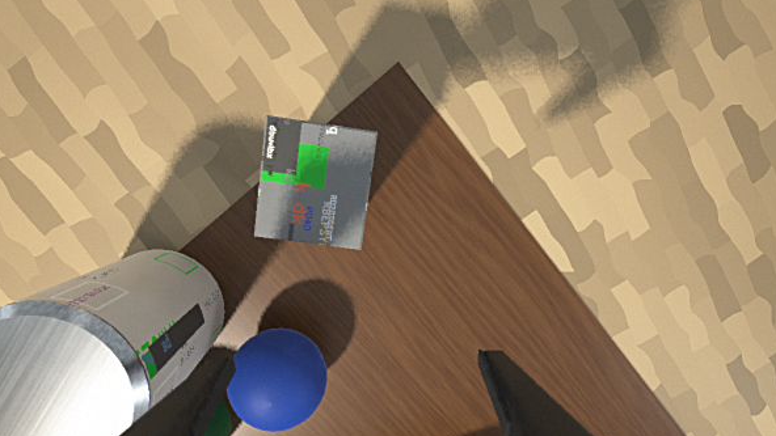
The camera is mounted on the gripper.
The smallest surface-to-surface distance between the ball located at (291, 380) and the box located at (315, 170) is 2.6 in.
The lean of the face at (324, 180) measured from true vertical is 90 deg.
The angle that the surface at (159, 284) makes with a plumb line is 0 deg.
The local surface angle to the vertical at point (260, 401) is 80 deg.
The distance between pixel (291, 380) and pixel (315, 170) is 4.7 in.
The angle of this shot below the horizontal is 82 deg.
